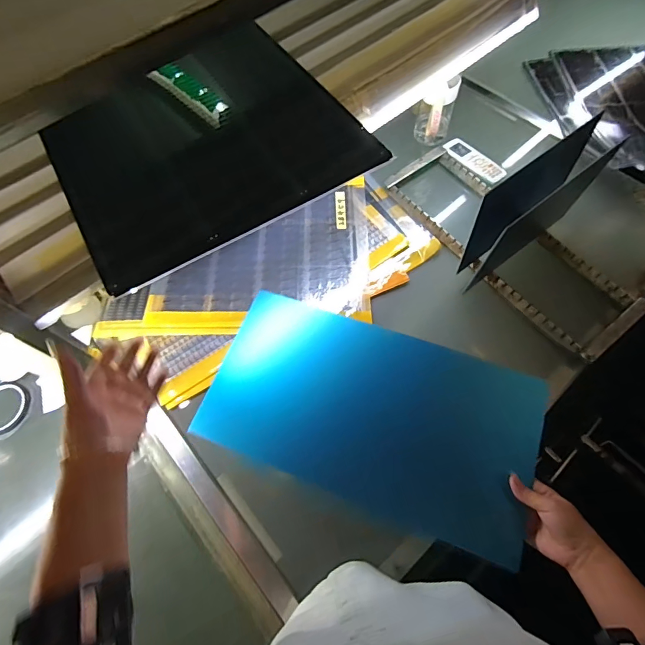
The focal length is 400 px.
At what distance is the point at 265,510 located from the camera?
0.64 m

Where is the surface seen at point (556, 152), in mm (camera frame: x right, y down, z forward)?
(409, -297, 680)

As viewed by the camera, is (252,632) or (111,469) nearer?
(111,469)

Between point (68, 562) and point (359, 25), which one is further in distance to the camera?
point (359, 25)

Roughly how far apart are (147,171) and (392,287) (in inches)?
18.67

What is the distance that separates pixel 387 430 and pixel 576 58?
3.738ft

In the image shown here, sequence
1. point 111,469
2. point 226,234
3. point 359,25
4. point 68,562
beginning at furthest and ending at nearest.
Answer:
point 359,25 → point 226,234 → point 111,469 → point 68,562

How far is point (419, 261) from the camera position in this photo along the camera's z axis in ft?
2.66

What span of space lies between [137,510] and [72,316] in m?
0.37

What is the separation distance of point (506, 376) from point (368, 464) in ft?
0.84

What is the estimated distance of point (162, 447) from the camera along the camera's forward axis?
68.4cm

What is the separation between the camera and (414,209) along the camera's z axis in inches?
33.29

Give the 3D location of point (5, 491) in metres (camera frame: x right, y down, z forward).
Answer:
(-0.535, 0.284, 0.692)

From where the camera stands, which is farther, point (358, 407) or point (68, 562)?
point (358, 407)

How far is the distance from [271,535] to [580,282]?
724mm

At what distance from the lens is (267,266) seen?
80.9 cm

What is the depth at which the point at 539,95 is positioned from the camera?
1.02 meters

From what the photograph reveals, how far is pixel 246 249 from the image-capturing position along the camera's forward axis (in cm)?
83.3

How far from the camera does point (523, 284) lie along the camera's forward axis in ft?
2.70

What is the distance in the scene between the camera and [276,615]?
582mm

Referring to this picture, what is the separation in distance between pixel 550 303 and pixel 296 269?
1.694 feet

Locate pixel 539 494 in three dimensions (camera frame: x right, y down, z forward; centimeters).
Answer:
(28.4, 22.3, 52.4)

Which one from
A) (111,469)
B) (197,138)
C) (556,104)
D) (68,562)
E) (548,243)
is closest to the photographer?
(68,562)
